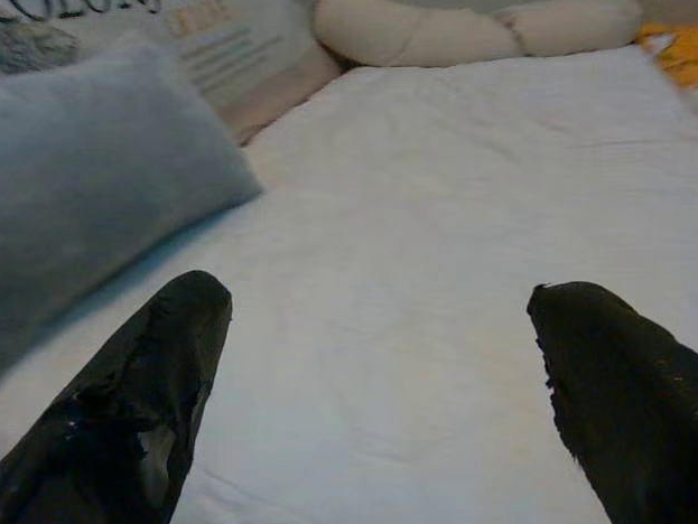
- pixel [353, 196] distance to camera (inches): 23.5
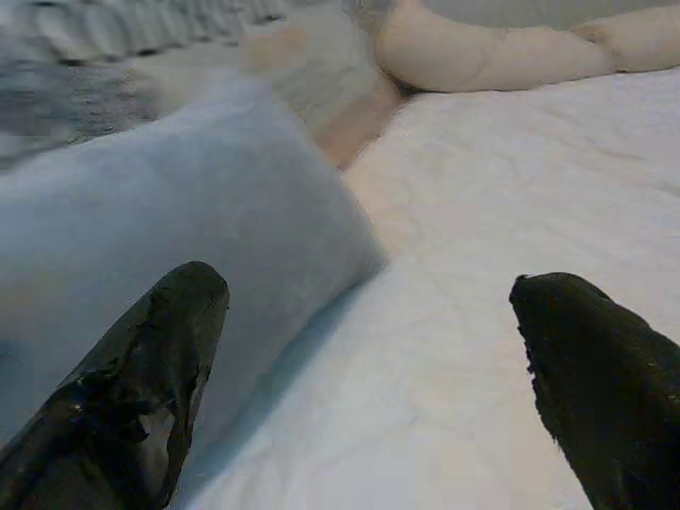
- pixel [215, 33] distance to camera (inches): 21.2
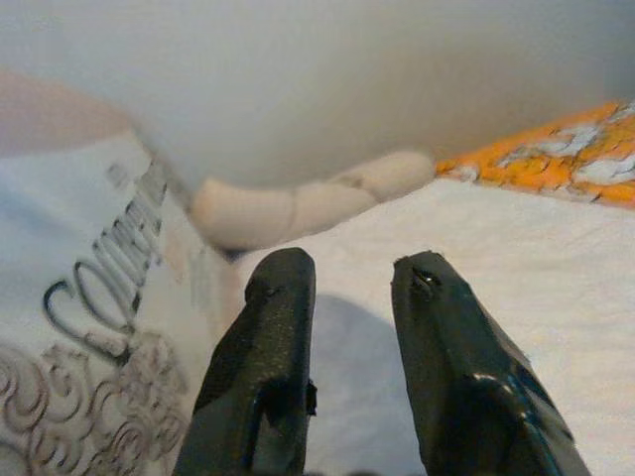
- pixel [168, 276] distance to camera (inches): 17.2
